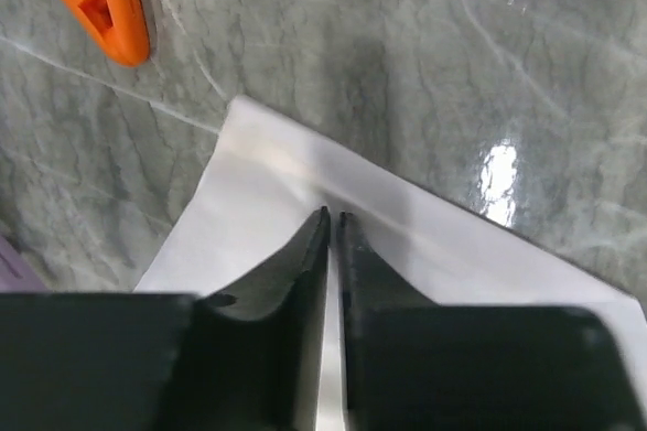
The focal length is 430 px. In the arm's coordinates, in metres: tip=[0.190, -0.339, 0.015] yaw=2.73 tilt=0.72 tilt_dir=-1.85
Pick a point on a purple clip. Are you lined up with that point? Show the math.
Purple clip: pixel (18, 277)
Spot straight below the gripper: (336, 217)
Gap right in the image ≈ -0.131 m
Gap up in the image ≈ -0.032 m
Image right, in the arm's axes = (cos(yaw), sin(yaw)) = (cos(2.73), sin(2.73)) = (-0.916, 0.400)
Image up, in the arm's axes = (-sin(yaw), cos(yaw)) = (-0.400, -0.916)
Move = gap right × image right + gap up × image up = -0.131 × (-0.916, 0.400) + (-0.032) × (-0.400, -0.916) = (0.133, -0.023) m
New position = tip + move = (0.190, -0.339) + (0.133, -0.023) = (0.323, -0.362) m
Length of the move = √(0.133² + (-0.023)²) = 0.135 m
Lined up (within 0.02 m)? 0.135 ≥ 0.02, so no
